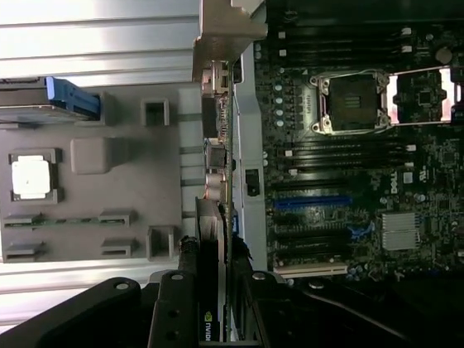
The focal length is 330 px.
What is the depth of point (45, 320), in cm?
8.0
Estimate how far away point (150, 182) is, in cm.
40.0
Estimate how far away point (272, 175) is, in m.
0.39
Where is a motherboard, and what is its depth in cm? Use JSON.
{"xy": [360, 101], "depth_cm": 38.7}
